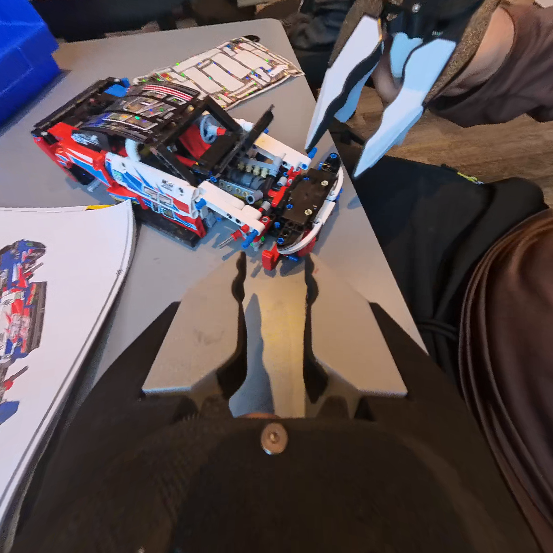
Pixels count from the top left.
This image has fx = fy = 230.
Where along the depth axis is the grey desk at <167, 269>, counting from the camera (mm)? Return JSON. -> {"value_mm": 204}
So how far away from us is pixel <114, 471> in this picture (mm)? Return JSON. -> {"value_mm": 45}
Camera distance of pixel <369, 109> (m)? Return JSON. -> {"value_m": 1.393}
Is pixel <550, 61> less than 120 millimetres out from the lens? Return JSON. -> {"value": false}
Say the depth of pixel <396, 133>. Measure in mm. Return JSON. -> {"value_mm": 182}
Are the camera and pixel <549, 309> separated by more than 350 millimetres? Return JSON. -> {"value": false}
